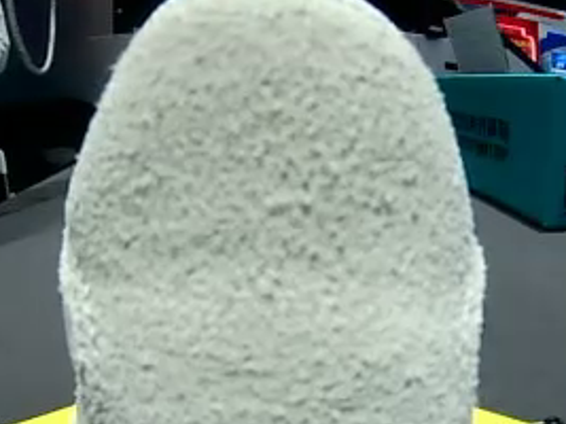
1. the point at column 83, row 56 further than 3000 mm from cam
Nope.
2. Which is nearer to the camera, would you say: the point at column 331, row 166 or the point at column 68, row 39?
The point at column 331, row 166.
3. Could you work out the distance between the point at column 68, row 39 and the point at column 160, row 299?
About 2793 mm apart.
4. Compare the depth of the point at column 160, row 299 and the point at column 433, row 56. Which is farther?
That would be the point at column 433, row 56.
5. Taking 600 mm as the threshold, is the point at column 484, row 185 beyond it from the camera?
Nope.
